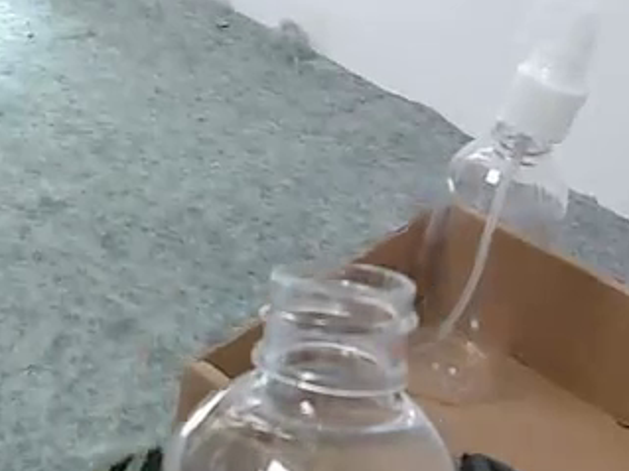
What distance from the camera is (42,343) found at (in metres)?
0.32

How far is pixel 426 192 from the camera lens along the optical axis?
46.1 centimetres

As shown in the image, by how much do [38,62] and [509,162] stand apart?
0.31 meters

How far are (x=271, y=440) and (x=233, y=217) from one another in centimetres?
29.6

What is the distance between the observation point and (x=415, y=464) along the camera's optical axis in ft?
0.38

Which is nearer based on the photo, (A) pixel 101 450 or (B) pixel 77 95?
(A) pixel 101 450

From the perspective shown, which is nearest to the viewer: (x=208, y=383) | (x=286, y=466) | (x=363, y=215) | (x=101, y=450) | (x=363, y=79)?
(x=286, y=466)

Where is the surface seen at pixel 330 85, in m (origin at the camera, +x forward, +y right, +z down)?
(0.544, 0.009, -0.090)

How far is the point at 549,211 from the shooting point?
29.0 cm

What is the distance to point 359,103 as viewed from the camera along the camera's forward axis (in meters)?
0.53

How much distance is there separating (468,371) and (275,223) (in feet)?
0.38

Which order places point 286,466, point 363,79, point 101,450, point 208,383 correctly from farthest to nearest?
point 363,79 > point 101,450 > point 208,383 > point 286,466

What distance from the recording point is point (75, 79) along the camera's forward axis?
48.7cm

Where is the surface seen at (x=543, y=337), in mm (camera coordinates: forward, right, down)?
(343, 88, 40)

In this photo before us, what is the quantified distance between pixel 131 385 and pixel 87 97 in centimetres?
21.6

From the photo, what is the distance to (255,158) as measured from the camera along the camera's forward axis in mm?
452

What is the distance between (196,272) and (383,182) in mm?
132

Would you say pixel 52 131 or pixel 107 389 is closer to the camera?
pixel 107 389

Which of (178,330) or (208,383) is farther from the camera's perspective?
(178,330)

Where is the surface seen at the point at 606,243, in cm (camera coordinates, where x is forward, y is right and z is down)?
(45.3, 14.8, 0.4)

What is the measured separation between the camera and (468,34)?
50.9cm

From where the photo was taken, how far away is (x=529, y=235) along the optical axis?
0.971 ft
